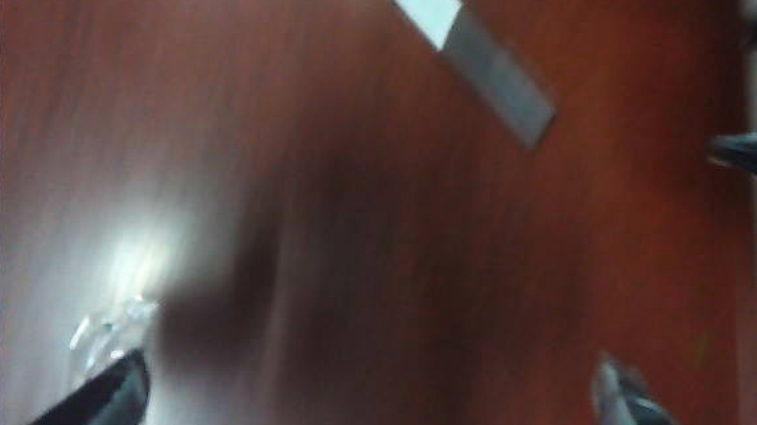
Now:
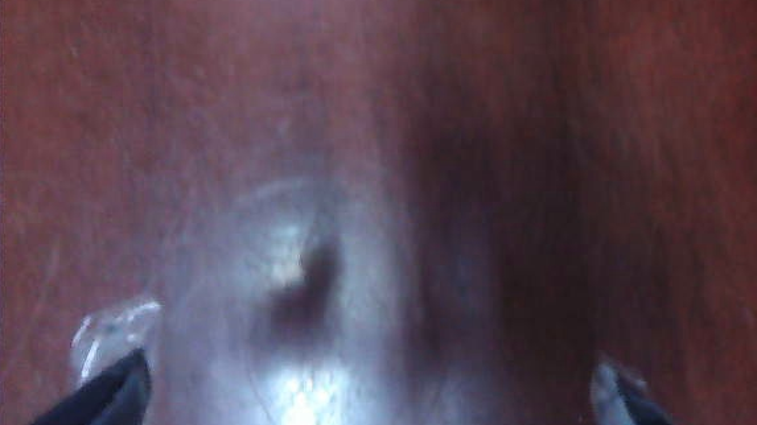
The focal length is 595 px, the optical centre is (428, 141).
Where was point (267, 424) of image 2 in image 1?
hidden
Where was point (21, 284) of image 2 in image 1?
out of view
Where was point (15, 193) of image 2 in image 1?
out of view
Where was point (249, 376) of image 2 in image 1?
hidden
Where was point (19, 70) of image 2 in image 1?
out of view
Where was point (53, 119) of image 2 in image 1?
out of view
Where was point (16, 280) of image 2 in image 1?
out of view
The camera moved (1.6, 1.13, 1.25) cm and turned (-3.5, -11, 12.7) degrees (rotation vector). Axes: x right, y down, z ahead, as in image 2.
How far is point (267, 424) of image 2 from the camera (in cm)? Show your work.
In image 1: hidden, so can't triangulate
Depth: about 20.8 cm
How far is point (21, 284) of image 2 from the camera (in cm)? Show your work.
In image 1: out of view, so can't triangulate
Depth: about 21.1 cm
